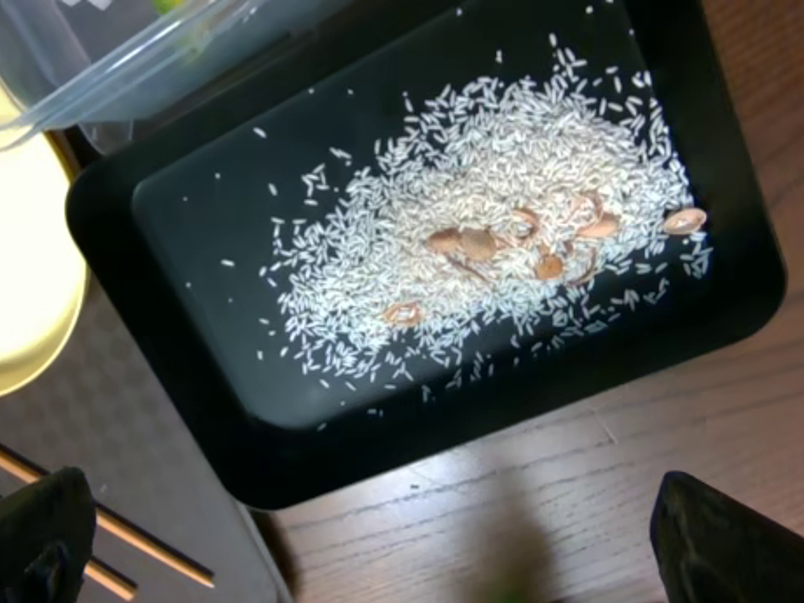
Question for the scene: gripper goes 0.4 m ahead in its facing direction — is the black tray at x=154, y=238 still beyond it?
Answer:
No.
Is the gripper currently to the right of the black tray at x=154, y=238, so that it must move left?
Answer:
Yes.
